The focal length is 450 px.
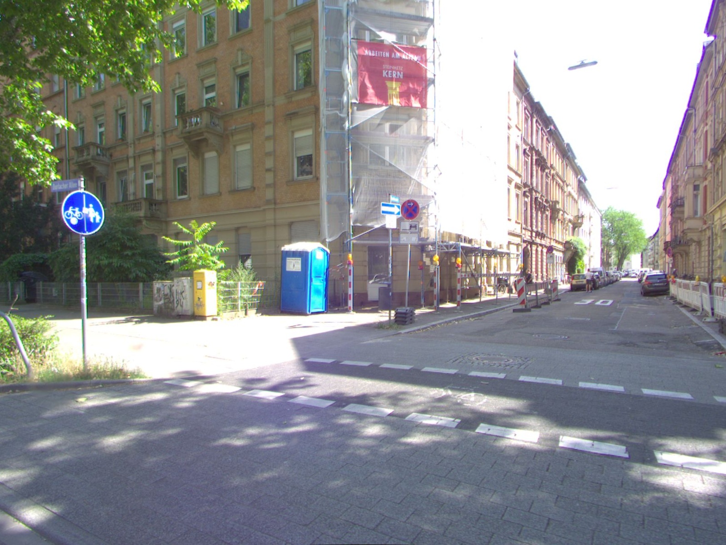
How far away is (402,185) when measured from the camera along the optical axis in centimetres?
1695

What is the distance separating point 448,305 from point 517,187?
59.1 ft

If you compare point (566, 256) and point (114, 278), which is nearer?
point (114, 278)

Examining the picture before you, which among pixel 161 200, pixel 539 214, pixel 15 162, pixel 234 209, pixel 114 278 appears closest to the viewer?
pixel 15 162

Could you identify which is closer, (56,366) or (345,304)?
(56,366)

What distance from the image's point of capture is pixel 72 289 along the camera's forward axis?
18.2 metres

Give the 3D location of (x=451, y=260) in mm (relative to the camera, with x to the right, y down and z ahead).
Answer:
(4233, -519, 21294)

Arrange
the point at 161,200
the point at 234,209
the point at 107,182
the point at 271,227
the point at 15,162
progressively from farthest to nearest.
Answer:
the point at 107,182 > the point at 161,200 > the point at 234,209 > the point at 271,227 > the point at 15,162

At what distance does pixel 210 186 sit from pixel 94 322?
35.7ft

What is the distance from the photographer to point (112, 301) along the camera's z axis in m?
17.9

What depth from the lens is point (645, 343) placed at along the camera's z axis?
9961mm

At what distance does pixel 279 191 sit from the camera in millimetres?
19319

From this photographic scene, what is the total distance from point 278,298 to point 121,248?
5.89 meters

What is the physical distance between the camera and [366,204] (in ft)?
54.8

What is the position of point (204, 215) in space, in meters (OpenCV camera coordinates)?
(-7.76, -2.65, 21.87)

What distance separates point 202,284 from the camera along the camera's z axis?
1232cm

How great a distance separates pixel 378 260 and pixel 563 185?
146 feet

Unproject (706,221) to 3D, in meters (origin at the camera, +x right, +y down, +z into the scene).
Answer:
(24.31, -3.45, 31.78)

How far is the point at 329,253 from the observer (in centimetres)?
1501

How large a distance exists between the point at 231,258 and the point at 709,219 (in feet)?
101

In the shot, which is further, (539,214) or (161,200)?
(539,214)

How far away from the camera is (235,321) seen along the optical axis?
12.4m

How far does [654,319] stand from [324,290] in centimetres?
1102
